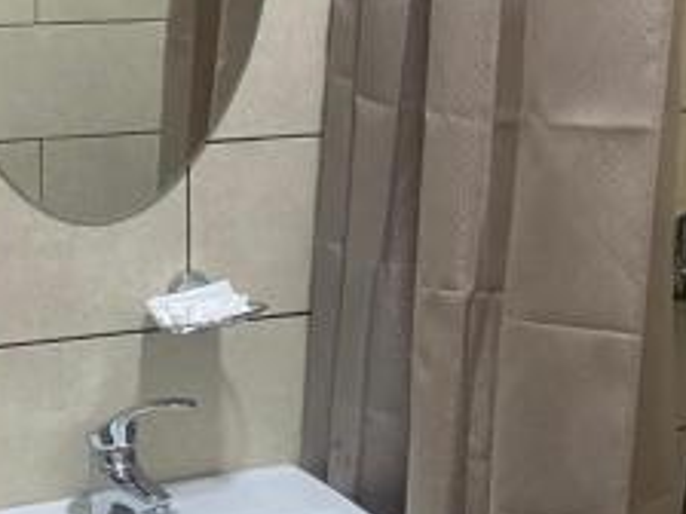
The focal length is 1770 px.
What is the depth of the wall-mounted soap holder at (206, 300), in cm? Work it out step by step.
Opposite edges: (146, 324), (262, 304)
Actual size ≈ 13.0 cm
Apparent size = sqrt((262 - 146)^2 + (324 - 304)^2) = 118 px
Depth = focal length * actual size / apparent size = 1770 * 13.0 / 118 = 195.0 cm
